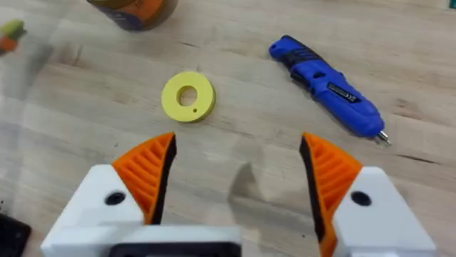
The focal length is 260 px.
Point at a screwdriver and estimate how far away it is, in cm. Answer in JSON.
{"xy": [328, 84], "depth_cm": 38.2}
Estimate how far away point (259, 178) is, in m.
0.41
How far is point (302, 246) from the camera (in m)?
0.38
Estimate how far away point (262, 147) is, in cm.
41.5
